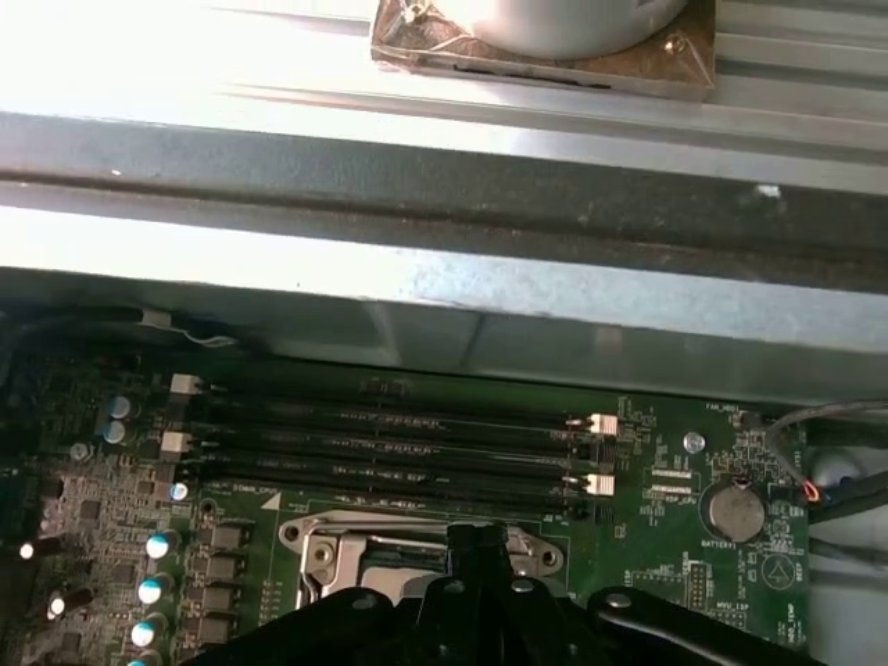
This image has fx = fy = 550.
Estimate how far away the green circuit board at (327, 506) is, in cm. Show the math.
Real size: about 27.8 cm
Edges: (43, 510), (796, 502)
Size in the image = sqrt((796 - 43)^2 + (510 - 502)^2) = 753 px
Depth = focal length * real size / size in the image = 550 * 27.8 / 753 = 20.3 cm
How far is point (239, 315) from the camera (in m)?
0.165
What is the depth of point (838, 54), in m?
0.267
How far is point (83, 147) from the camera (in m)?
0.063
